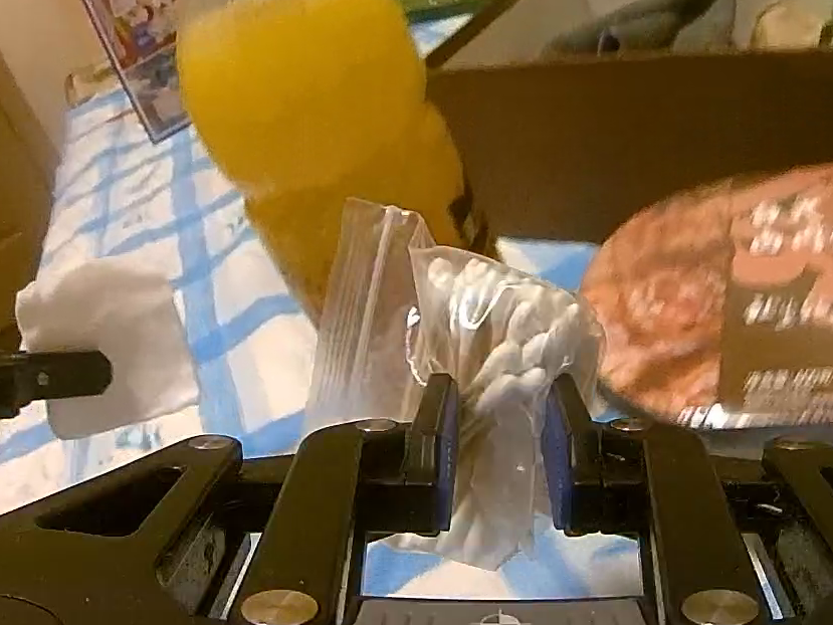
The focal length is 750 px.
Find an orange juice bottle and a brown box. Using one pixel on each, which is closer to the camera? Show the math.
Orange juice bottle: pixel (301, 71), depth ≈ 23.6 cm
Brown box: pixel (570, 145), depth ≈ 39.6 cm
Compare the depths: 23.6 < 39.6
Answer: orange juice bottle
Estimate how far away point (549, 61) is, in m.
0.371
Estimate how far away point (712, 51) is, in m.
0.323
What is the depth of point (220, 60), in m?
0.239
